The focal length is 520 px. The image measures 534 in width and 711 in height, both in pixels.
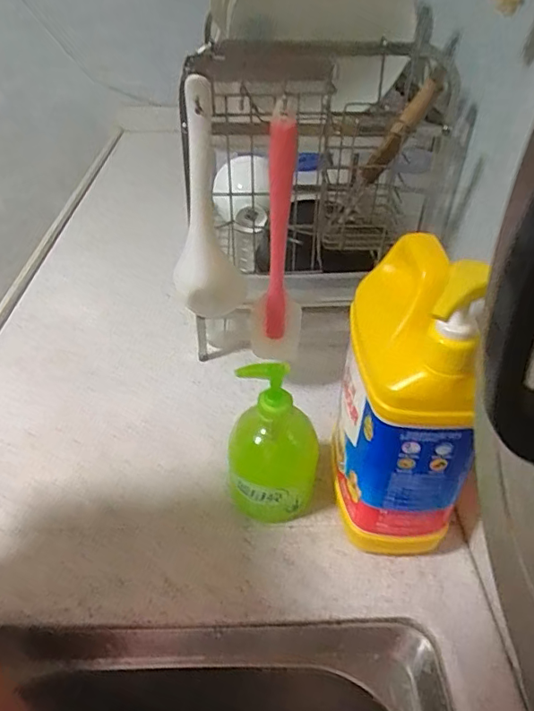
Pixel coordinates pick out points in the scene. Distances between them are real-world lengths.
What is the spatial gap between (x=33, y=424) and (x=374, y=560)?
15.46 inches

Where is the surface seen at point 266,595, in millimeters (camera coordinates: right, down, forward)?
(0, 201, 434)

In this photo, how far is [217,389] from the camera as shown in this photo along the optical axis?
0.629 metres

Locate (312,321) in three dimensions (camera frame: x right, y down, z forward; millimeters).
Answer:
(60, -46, 685)

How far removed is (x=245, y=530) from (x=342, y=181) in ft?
1.217

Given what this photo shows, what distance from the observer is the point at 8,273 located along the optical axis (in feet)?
5.544

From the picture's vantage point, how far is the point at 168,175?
1349 mm

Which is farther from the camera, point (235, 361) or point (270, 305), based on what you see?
point (235, 361)

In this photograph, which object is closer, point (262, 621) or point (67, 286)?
point (262, 621)

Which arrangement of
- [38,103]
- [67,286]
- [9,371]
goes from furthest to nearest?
[38,103] → [67,286] → [9,371]

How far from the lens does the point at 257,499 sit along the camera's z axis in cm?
46.4

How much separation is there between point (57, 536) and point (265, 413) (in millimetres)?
227

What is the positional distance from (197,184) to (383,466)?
273 millimetres

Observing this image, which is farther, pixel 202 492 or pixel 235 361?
pixel 235 361

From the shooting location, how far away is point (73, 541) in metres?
0.472

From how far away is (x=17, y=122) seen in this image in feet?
4.978

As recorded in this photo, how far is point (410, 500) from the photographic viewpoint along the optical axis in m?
0.410

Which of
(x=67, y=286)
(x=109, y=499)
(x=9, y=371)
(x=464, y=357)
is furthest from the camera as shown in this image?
(x=67, y=286)

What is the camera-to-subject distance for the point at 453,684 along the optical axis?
39.7 centimetres

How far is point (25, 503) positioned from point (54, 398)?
15.2 cm

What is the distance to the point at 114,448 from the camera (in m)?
0.561

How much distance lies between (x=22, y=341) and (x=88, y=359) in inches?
4.11

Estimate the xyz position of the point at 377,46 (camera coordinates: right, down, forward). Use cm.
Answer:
(9.7, -27.1, 45.4)
